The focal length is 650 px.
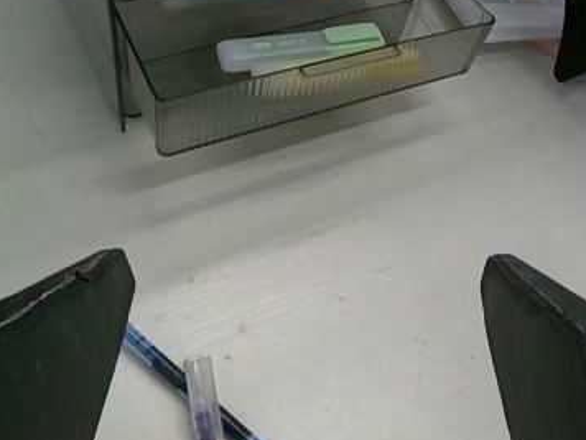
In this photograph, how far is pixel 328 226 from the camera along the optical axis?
0.442 metres

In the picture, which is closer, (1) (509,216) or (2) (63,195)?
(2) (63,195)

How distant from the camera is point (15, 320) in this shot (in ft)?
0.336

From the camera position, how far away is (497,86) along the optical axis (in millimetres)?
545

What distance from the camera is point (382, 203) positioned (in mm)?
459

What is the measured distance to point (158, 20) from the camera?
422mm

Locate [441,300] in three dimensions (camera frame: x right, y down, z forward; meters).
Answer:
(0.098, 0.053, 0.422)

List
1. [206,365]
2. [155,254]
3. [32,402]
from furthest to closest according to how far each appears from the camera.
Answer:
[155,254] → [206,365] → [32,402]

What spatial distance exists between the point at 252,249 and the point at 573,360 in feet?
1.104

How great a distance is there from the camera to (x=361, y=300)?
16.31 inches

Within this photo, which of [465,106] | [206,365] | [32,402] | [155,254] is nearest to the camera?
[32,402]

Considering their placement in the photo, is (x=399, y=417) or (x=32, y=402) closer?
(x=32, y=402)

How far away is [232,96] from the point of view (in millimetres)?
378

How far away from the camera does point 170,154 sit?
39.3 centimetres

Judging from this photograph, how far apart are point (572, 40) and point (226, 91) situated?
31.8cm

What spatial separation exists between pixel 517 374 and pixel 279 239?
313mm

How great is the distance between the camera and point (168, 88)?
47.9 cm

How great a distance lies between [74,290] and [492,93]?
0.482 metres

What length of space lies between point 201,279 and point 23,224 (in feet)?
0.382

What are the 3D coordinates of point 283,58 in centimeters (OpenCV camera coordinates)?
(-0.6, -10.6, 42.0)

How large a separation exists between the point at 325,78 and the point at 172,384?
20.6 cm

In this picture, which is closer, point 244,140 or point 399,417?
point 399,417

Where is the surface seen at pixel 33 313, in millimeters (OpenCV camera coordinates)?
(-42, 15, 107)
